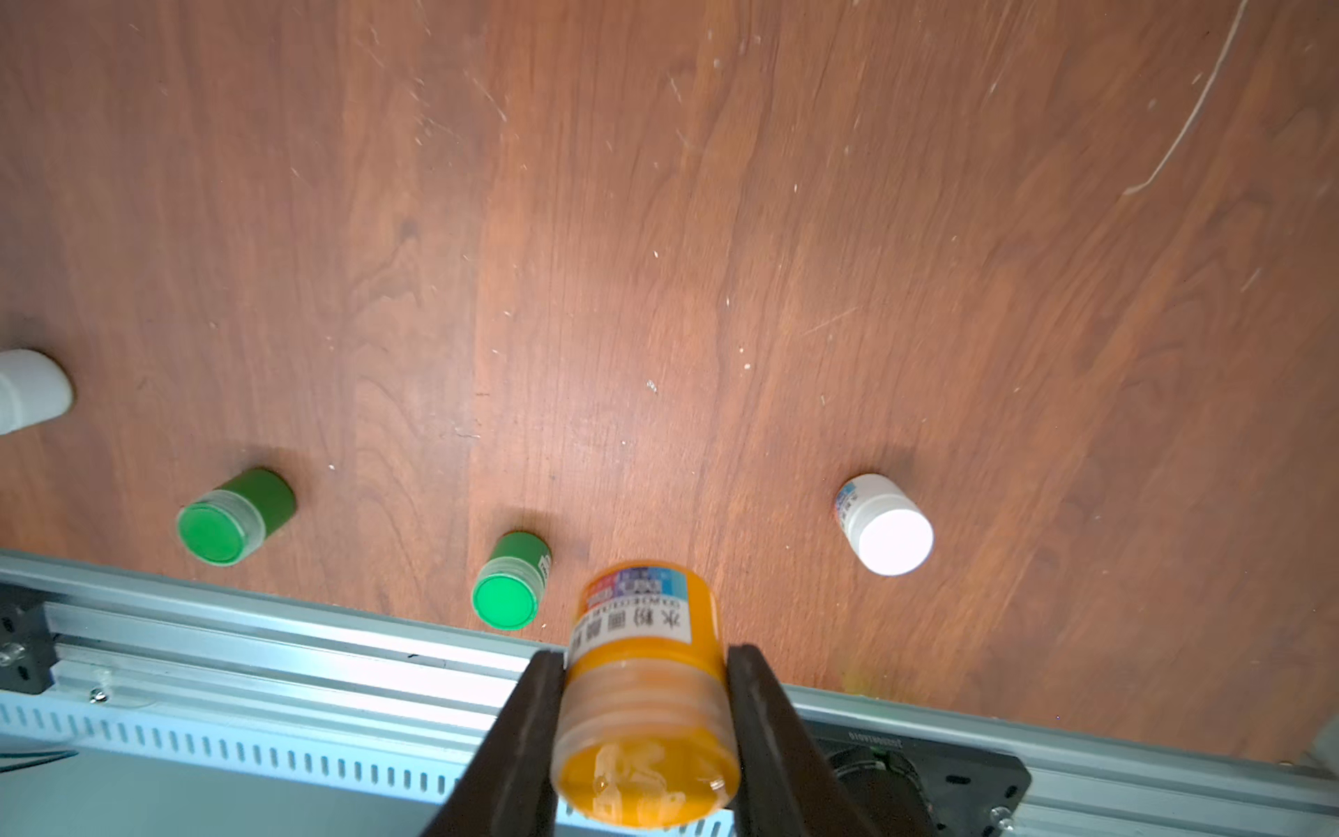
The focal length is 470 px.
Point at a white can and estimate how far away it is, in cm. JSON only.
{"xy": [886, 527], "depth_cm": 20.7}
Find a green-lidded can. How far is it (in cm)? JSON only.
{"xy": [225, 524], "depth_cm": 21.8}
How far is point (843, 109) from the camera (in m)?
0.188
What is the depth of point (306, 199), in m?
0.204
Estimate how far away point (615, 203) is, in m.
0.201
